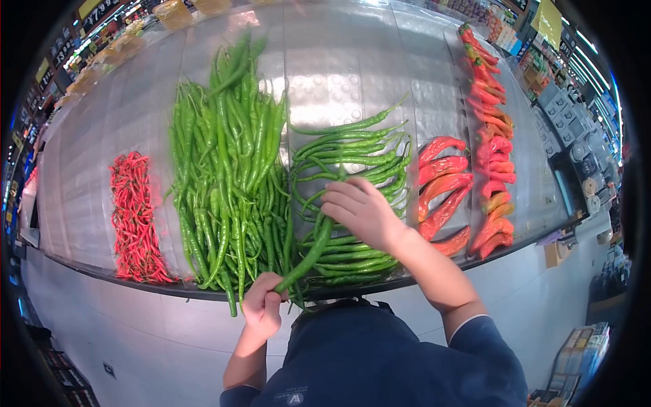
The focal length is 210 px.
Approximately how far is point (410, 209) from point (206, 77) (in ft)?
2.076

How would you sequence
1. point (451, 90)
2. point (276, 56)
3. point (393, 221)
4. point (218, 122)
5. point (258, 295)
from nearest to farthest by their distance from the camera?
point (258, 295), point (393, 221), point (218, 122), point (276, 56), point (451, 90)

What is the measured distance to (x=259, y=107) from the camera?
1.362 feet

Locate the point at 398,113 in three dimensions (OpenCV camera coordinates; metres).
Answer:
(0.195, -0.242, 0.469)

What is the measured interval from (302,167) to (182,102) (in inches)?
14.82

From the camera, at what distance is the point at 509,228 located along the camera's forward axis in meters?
0.500

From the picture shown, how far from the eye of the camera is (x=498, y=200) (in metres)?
0.498

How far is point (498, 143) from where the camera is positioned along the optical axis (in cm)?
46.6

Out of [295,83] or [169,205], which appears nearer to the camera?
[295,83]

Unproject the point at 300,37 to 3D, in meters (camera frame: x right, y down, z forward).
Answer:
(-0.059, -0.451, 0.410)

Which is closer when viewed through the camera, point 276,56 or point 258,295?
point 258,295

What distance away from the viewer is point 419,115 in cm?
48.4

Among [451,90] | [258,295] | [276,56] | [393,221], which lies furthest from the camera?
[451,90]

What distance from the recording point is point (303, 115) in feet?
1.502

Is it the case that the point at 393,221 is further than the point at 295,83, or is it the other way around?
the point at 295,83

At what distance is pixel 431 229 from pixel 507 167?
1.384 feet

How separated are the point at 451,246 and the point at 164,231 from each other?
2.758 feet

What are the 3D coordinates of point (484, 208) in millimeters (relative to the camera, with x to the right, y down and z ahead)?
(467, 2, 468)

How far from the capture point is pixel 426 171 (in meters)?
0.491

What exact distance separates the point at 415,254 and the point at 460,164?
0.365m

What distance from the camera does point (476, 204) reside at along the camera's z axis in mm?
498

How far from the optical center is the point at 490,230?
49.9cm

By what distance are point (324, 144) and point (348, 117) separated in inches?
4.05
